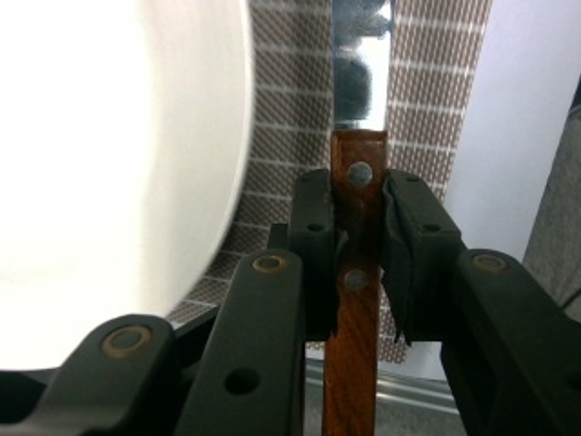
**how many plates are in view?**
just one

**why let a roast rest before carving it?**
Resting lets the meat hold on to more of its juices when it's cut.

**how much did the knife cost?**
can't tell from the photo

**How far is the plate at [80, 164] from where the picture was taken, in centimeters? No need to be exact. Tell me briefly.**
Depth: 15 cm.

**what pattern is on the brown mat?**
It's a woven texture crossed by pale lines.

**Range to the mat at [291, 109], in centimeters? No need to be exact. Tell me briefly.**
It's about 14 cm away.

